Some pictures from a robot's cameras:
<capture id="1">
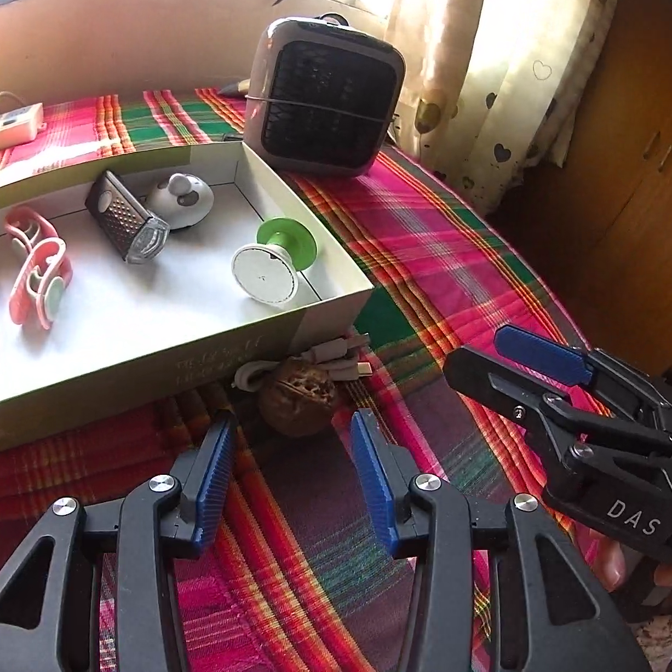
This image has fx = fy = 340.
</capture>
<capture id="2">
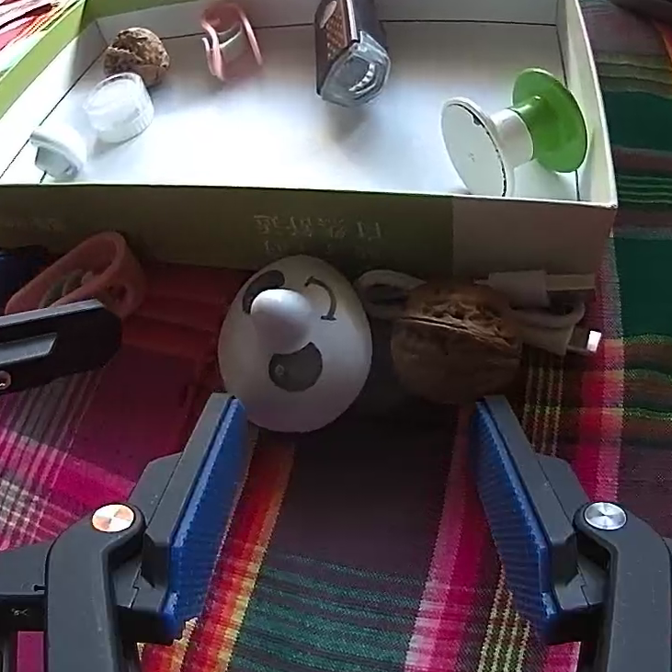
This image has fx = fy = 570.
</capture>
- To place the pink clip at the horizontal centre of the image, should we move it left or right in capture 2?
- Right
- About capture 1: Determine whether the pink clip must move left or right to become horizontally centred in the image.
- Right
